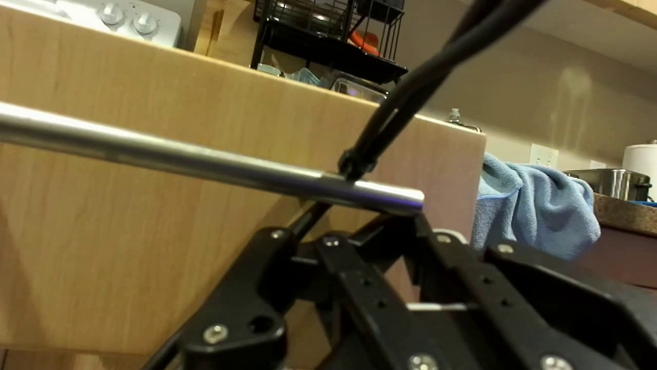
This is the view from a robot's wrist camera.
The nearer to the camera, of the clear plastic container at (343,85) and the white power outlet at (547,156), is the clear plastic container.
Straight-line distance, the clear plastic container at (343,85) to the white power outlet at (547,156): 1050 mm.
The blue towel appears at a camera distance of 508 mm.
